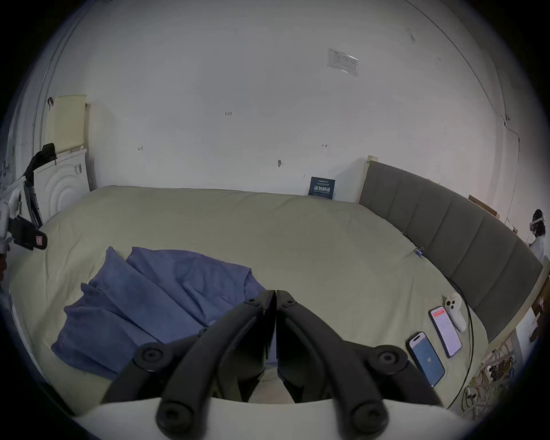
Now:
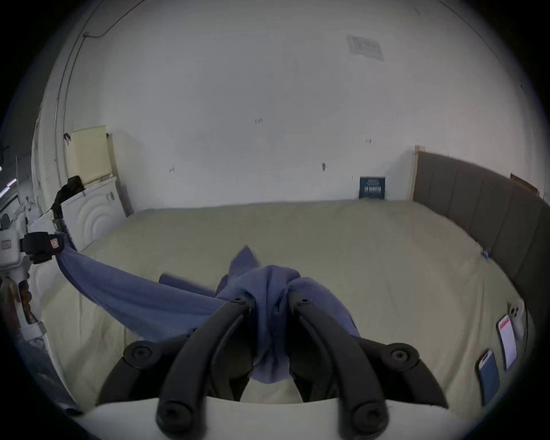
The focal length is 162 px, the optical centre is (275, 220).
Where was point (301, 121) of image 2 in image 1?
[266, 120]
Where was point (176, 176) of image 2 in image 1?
[143, 155]
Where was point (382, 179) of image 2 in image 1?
[332, 181]
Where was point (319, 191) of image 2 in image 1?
[272, 185]
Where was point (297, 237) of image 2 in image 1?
[244, 219]
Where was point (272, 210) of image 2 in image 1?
[227, 196]
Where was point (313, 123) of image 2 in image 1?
[276, 123]
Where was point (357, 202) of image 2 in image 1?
[306, 198]
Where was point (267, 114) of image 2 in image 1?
[237, 109]
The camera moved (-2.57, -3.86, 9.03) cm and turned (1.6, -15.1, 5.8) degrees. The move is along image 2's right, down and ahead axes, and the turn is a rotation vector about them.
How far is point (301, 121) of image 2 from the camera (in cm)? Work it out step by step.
Same point in image 1: (266, 120)
Lens distortion: too large to triangulate
Depth: about 74.7 cm
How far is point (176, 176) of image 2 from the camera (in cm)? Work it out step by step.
Same point in image 1: (143, 155)
Lens distortion: too large to triangulate
Depth: about 93.6 cm
